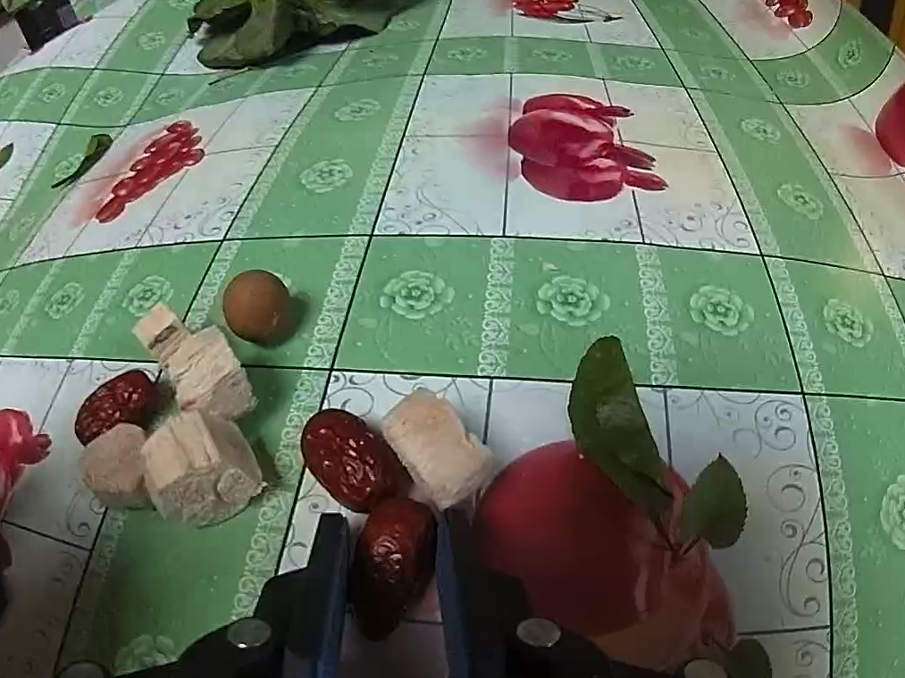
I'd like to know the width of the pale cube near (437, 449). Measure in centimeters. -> 1.7 centimetres
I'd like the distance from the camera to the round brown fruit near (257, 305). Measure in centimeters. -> 15.3 centimetres
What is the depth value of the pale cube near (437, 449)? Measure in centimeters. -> 12.1 centimetres
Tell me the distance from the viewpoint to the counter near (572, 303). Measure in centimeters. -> 15.6 centimetres
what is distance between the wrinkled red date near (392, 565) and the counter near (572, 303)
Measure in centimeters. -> 9.4 centimetres
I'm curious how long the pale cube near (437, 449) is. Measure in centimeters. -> 2.9 centimetres
